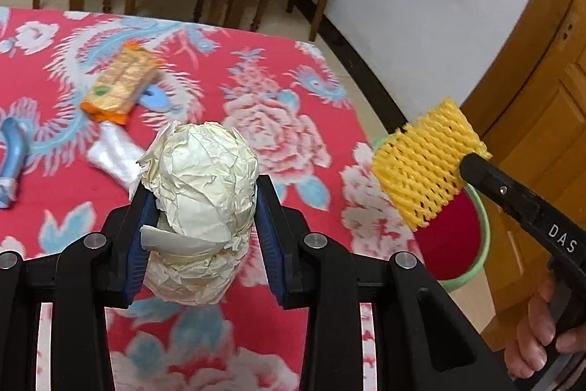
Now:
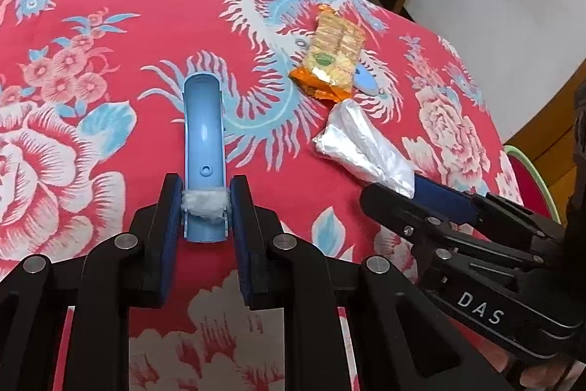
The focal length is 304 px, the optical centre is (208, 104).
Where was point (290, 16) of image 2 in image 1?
[106, 57]
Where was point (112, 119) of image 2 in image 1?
out of view
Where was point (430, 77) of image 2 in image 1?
[258, 84]
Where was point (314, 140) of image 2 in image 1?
[86, 153]
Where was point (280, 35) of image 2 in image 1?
[88, 75]
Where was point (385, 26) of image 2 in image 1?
[215, 45]
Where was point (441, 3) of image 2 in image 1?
[361, 5]
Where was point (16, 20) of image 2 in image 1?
out of view
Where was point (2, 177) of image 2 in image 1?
out of view
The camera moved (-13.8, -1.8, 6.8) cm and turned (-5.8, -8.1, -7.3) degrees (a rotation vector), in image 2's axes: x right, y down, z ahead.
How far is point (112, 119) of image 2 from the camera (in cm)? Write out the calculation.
Same point in image 1: out of view, so can't triangulate
Depth by eye ≈ 16.4 cm
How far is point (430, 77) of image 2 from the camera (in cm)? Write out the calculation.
Same point in image 1: (258, 84)
Lens distortion: too large to triangulate
Depth by eye ≈ 27.9 cm
